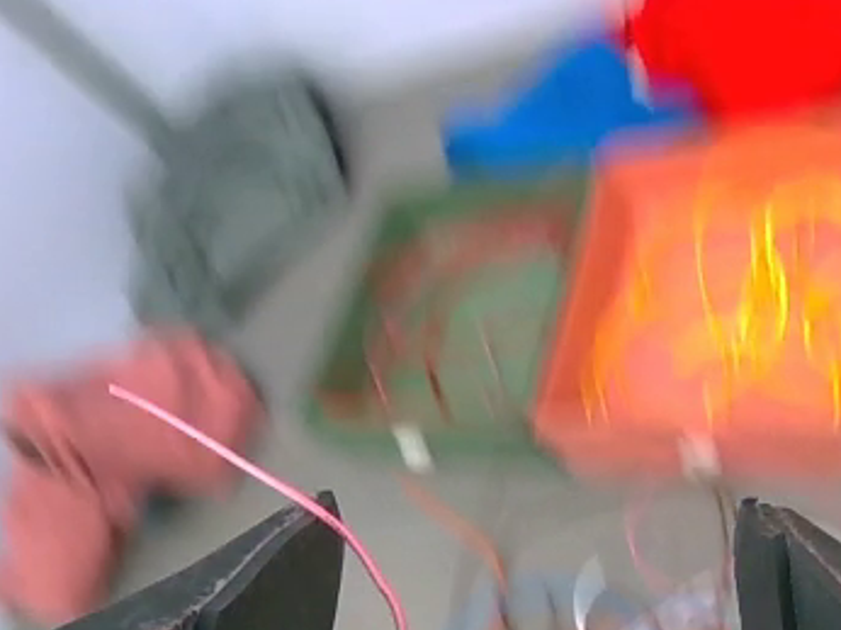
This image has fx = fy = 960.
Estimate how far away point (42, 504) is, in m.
0.72
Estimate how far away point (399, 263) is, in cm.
70.8
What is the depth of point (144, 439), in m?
0.69
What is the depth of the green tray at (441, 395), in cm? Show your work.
Real span ≈ 20.9 cm
Opposite edges: (422, 471), (460, 184)
Apparent span = sqrt((460 - 422)^2 + (471 - 184)^2) = 290 px
Distance = focal length * real span / apparent span = 960 * 20.9 / 290 = 69.2 cm
